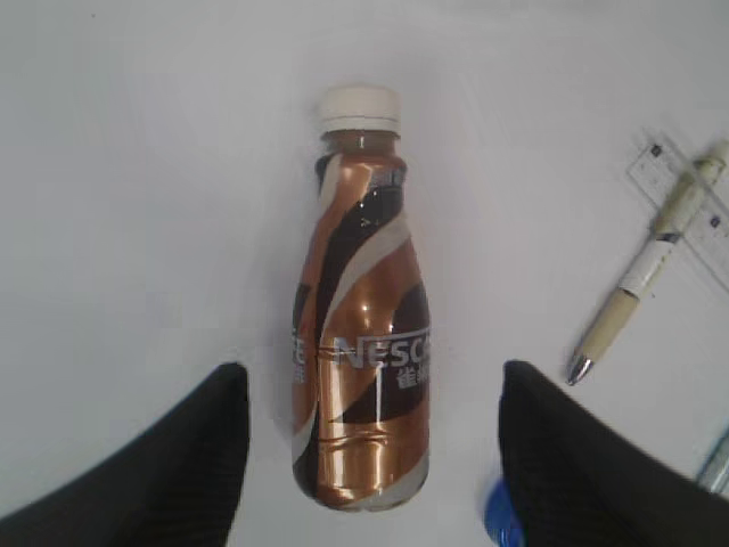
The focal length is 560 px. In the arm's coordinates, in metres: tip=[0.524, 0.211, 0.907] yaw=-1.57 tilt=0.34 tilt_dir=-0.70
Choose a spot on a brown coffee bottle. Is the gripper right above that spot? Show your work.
Brown coffee bottle: pixel (365, 342)
Spot straight below the gripper: (316, 312)
Error right in the picture ≈ 0.017 m
Error up in the picture ≈ -0.010 m
Picture right, in the arm's axes = (cos(yaw), sin(yaw)) = (cos(-1.57), sin(-1.57)) = (0.001, -1.000)
Picture up, in the arm's axes = (-sin(yaw), cos(yaw)) = (1.000, 0.001)
Move = error right × picture right + error up × picture up = 0.017 × (0.001, -1.000) + (-0.010) × (1.000, 0.001) = (-0.010, -0.017) m
Goal = tip + move = (0.524, 0.211) + (-0.010, -0.017) = (0.514, 0.194) m
Distance to move = √((-0.010)² + (-0.017)²) = 0.01972 m
Lined up (within 0.02 m)? 0.01972 < 0.02, so yes
